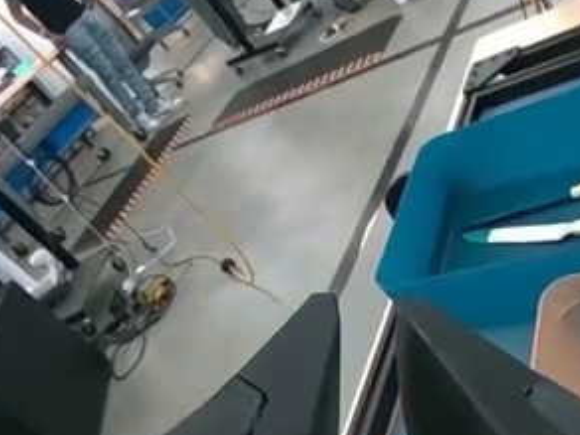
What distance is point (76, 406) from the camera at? 235 centimeters
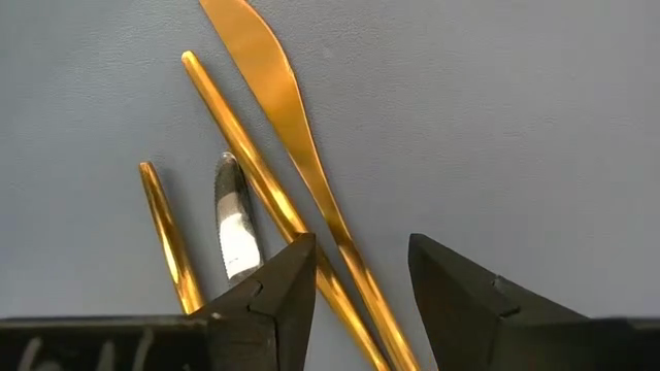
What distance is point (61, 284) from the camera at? 13 centimeters
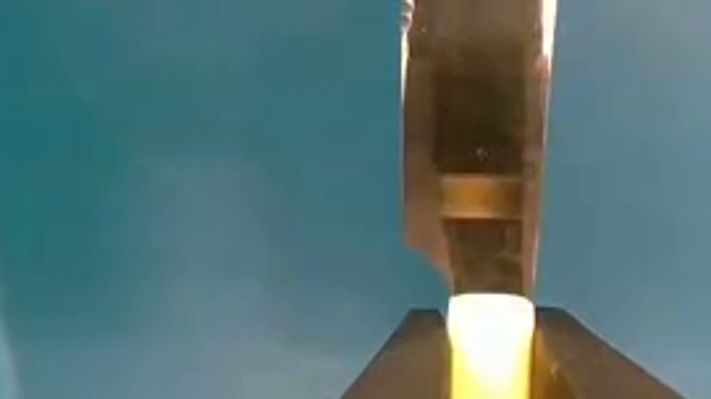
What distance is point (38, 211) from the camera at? 13 centimeters
